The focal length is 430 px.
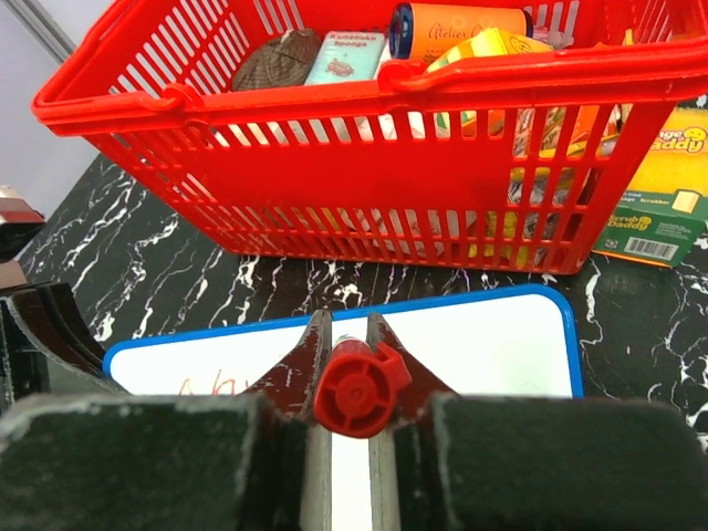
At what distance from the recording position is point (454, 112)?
234mm

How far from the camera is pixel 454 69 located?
0.689ft

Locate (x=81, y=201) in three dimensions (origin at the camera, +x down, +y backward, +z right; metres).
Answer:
(-0.107, -0.670, -0.433)

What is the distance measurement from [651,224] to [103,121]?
423 millimetres

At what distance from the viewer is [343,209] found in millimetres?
375

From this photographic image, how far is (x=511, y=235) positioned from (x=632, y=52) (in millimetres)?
175

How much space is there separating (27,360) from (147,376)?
0.074 metres

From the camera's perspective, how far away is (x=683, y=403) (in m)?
0.319

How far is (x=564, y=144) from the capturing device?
0.810ft

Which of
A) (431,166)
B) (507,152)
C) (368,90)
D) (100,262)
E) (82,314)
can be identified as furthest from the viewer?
(100,262)

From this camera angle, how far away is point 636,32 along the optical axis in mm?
281

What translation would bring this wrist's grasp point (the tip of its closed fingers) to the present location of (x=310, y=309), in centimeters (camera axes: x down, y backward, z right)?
(2.1, -30.3, -4.8)

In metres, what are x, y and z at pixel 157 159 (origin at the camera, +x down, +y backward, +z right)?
(-0.092, -0.358, -0.167)

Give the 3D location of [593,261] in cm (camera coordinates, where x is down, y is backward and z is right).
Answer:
(-0.8, -39.5, 21.6)

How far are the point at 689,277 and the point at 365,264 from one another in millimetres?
292

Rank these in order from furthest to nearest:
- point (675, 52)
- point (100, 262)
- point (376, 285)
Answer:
point (100, 262)
point (376, 285)
point (675, 52)

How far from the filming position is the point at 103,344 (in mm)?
502

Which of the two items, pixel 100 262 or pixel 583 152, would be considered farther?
pixel 100 262

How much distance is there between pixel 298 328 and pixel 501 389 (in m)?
0.125

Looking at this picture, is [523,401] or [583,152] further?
[583,152]

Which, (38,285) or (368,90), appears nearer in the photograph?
(368,90)

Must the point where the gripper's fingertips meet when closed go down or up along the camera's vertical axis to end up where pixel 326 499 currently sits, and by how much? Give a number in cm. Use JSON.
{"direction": "down", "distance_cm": 3.1}

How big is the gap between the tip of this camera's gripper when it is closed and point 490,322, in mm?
120

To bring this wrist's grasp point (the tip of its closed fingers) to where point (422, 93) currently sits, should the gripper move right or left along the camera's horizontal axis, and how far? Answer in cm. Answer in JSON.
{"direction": "right", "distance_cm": 3.5}

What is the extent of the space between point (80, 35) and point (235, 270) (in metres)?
0.504

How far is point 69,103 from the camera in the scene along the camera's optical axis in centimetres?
30.8

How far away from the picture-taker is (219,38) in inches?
19.48
